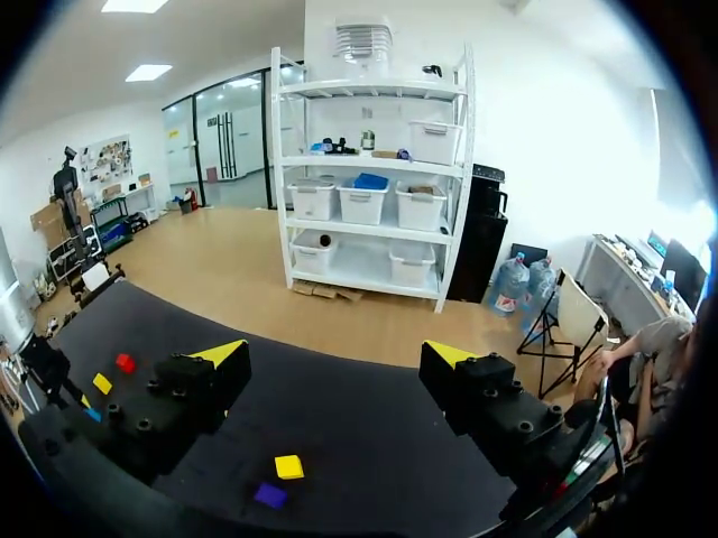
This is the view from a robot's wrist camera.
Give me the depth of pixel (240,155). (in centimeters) 323.5
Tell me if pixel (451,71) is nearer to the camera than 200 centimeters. yes
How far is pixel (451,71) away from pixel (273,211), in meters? 3.016
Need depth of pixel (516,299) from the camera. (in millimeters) 1373
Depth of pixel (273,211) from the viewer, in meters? 3.455
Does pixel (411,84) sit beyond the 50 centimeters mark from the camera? yes
